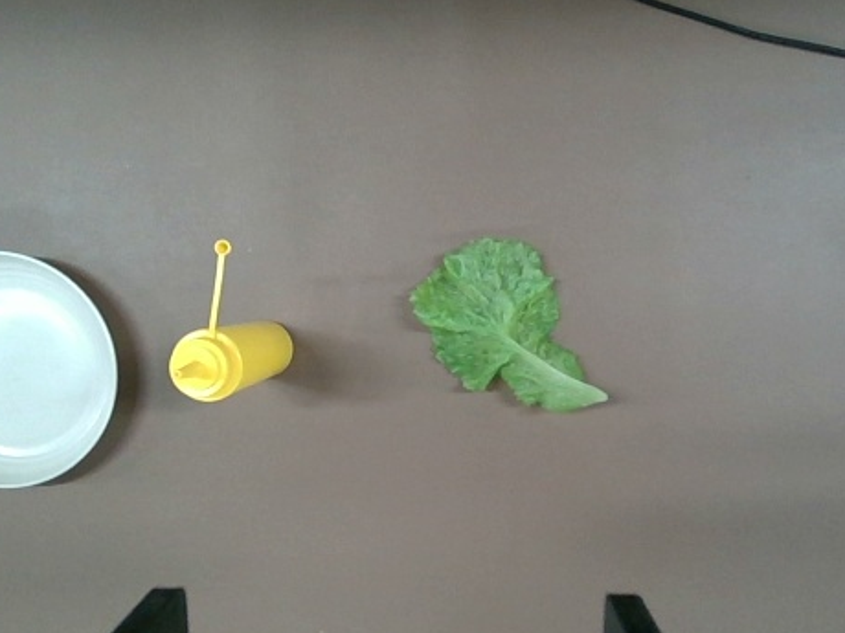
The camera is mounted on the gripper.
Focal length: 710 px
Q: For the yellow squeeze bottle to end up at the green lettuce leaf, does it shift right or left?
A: Right.
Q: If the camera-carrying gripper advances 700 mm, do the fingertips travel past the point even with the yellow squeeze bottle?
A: Yep.
